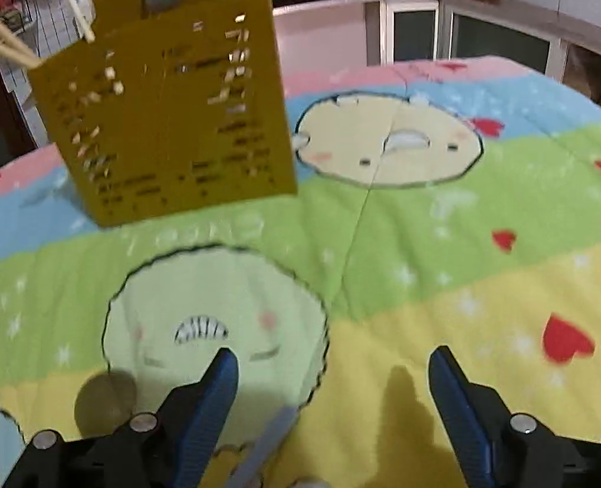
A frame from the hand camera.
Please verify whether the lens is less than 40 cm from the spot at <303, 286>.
yes
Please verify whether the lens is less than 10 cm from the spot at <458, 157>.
no
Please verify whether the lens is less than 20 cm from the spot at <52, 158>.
no
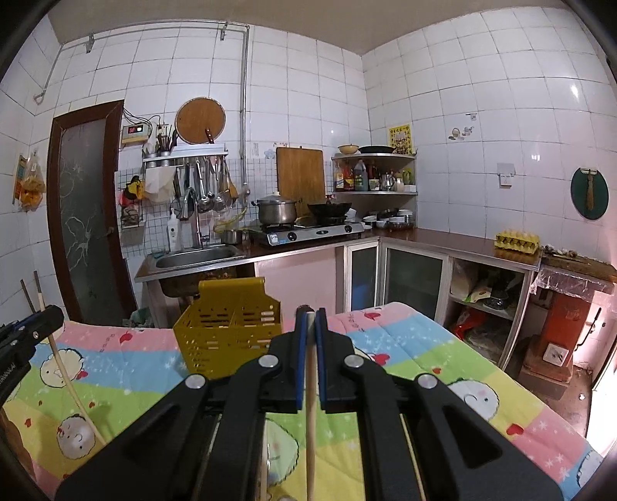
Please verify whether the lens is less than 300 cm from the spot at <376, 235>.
yes
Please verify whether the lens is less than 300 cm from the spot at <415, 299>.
yes
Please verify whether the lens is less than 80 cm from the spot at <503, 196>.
no
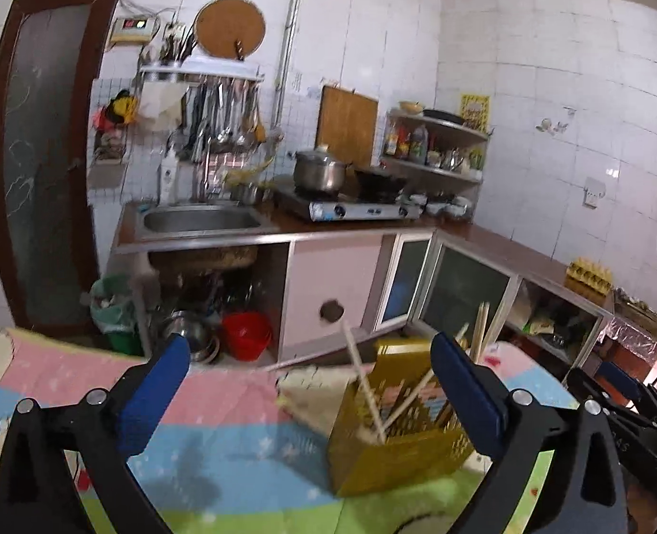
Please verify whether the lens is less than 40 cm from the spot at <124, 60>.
no
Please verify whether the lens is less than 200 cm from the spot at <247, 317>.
yes
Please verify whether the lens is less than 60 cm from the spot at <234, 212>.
no
